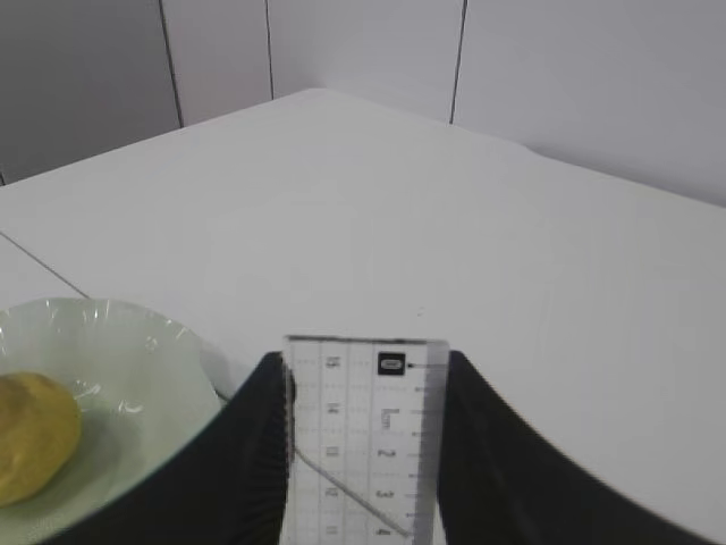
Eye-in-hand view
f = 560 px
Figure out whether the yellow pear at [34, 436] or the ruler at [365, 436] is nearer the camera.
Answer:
The ruler
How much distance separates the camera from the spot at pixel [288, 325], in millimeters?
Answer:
Roughly 470mm
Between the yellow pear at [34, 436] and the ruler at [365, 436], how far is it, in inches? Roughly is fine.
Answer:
Roughly 11in
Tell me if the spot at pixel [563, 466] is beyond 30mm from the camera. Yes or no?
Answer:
Yes
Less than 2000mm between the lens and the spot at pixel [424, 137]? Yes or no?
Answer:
Yes
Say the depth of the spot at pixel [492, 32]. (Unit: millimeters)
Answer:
Roughly 786mm
